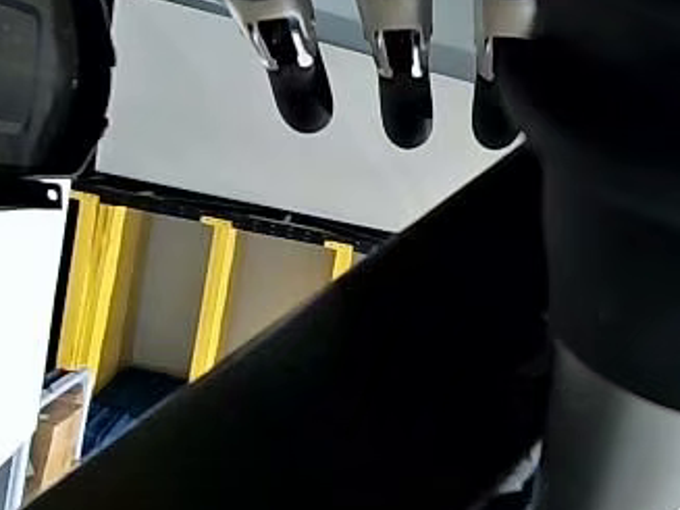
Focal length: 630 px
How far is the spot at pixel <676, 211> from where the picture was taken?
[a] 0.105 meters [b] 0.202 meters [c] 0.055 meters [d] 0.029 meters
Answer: [c]
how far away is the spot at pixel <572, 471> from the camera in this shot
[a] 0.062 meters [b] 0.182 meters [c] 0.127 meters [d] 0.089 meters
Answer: [d]
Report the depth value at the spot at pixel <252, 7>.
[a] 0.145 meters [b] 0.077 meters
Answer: [a]
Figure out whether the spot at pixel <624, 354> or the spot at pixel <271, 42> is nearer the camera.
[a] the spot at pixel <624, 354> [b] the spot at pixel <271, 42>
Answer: [a]
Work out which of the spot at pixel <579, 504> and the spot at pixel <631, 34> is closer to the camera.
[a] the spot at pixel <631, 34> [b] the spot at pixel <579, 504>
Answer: [a]
